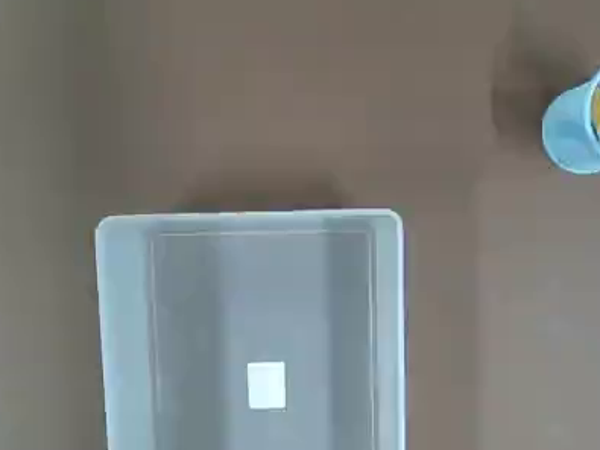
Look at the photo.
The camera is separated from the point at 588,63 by 21.8 inches.
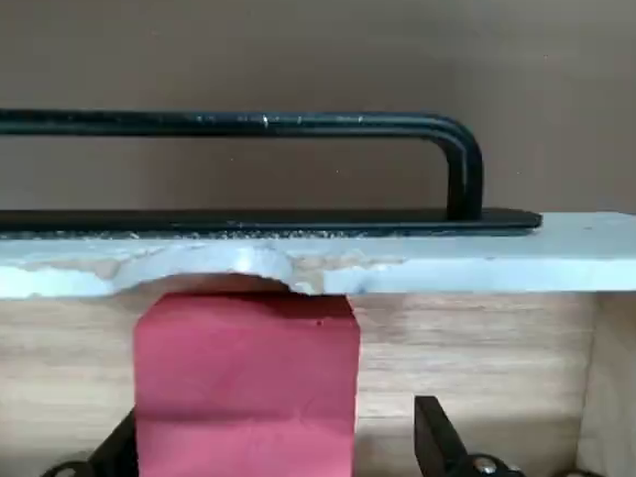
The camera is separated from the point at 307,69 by 10.2 inches.
